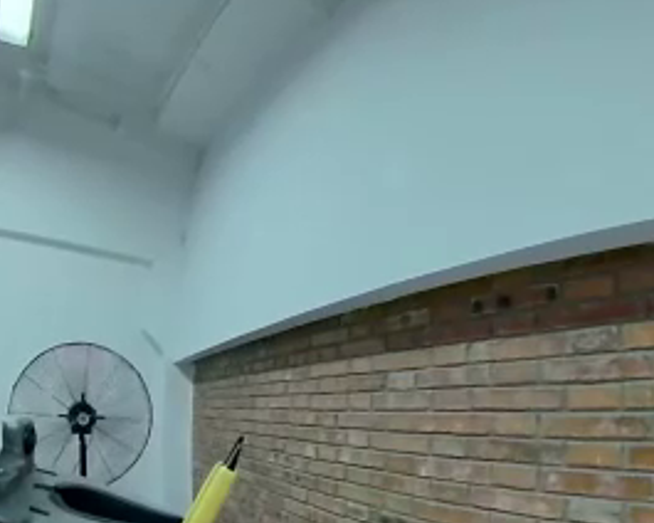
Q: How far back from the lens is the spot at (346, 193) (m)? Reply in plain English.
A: The spot at (346, 193) is at a depth of 1.186 m.
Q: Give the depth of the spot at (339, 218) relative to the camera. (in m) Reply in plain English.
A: In camera coordinates, the spot at (339, 218) has a depth of 1.179 m.
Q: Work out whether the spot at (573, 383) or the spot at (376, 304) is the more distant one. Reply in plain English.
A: Looking at the spot at (573, 383) and the spot at (376, 304), the one further back is the spot at (376, 304).
